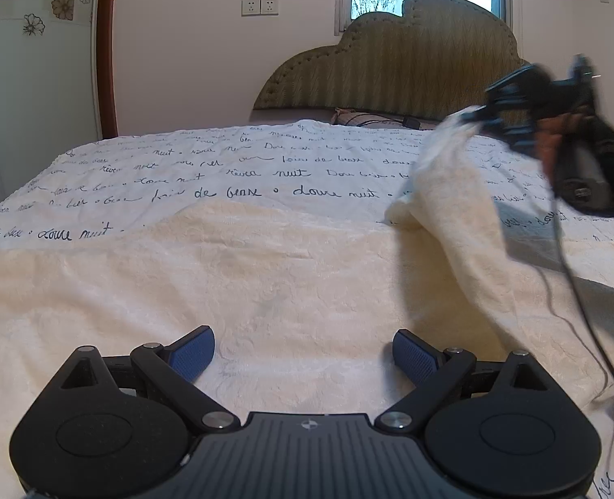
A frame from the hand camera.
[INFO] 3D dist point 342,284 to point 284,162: 0.271 m
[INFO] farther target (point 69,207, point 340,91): point 340,91
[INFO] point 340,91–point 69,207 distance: 1.353 m
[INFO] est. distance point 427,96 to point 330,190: 1.454 m
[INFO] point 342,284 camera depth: 0.187 m
